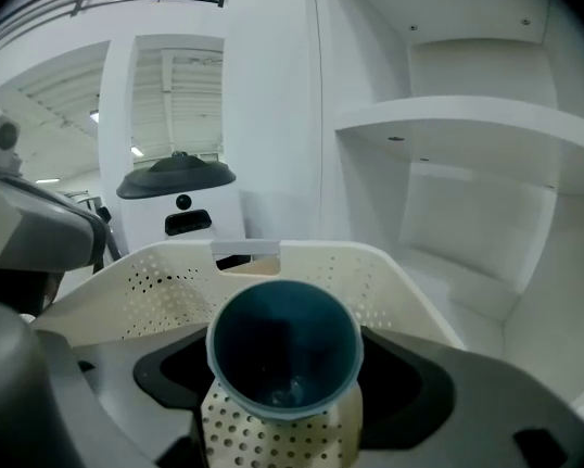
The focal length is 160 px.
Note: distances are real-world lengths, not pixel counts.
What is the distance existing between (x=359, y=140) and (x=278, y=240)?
121mm

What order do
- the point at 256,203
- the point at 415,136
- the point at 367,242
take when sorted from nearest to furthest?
1. the point at 415,136
2. the point at 367,242
3. the point at 256,203

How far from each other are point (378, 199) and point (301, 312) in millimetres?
170

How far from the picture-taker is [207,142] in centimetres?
373.8

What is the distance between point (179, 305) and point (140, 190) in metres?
0.495

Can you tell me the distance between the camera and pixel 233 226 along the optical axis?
2.186 feet

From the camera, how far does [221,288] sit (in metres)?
0.168

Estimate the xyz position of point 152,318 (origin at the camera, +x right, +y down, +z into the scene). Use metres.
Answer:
(-0.159, 0.093, 0.138)

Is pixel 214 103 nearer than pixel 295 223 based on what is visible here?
No

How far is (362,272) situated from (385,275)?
0.099ft

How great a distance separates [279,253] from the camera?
0.489 ft

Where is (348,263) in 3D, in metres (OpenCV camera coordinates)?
(0.052, 0.026, 0.143)

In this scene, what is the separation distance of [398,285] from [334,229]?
0.083 metres

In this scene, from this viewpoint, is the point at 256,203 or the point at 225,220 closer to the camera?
the point at 225,220

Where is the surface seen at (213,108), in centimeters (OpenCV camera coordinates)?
(-147.5, -242.4, 256.7)

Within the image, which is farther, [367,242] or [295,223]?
[295,223]

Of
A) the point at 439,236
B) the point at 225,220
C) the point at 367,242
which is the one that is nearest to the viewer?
the point at 367,242

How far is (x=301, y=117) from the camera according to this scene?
0.488 m

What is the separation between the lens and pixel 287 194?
2.120 ft

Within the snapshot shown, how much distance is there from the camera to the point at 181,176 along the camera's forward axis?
19.57 inches

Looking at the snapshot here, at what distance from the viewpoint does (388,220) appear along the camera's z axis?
0.232 meters

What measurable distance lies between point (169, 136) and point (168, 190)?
3987mm

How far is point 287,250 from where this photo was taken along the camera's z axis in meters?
0.147
